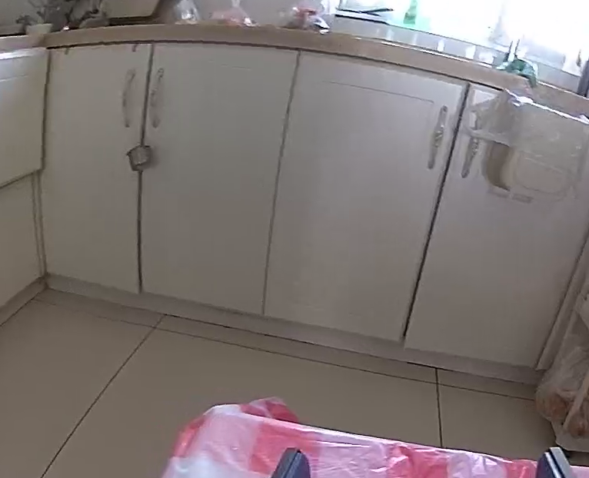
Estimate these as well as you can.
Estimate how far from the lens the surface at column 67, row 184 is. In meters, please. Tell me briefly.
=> That's 1.22 m.
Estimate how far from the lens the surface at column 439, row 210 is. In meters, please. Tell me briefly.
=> That's 1.02 m.
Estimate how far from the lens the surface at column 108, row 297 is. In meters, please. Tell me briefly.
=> That's 1.33 m.
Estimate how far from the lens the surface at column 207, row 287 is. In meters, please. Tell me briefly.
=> That's 1.24 m.
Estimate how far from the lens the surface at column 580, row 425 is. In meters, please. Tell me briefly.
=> That's 0.84 m.
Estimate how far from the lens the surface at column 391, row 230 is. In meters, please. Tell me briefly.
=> That's 1.07 m.
